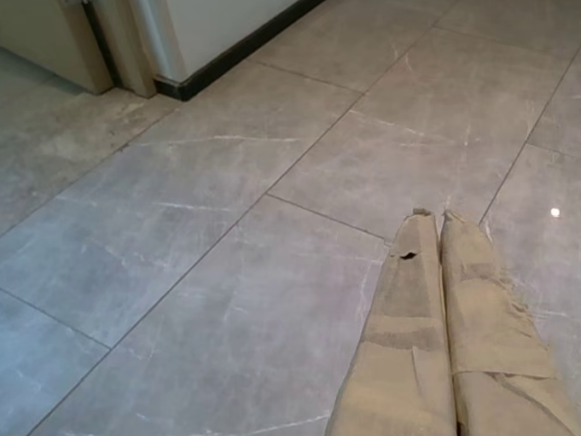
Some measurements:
So which is further, the spot at (203, 116) or the black baseboard @ (264, 28)? -> the black baseboard @ (264, 28)
Report the depth value at the spot at (228, 96). -> around 1.42 m
Using depth, how far is the spot at (81, 184) from the black baseboard @ (264, 28)? -> around 0.68 m
Please compare the spot at (130, 211) and the spot at (57, 428) and say which is nearer to the camera. -> the spot at (57, 428)
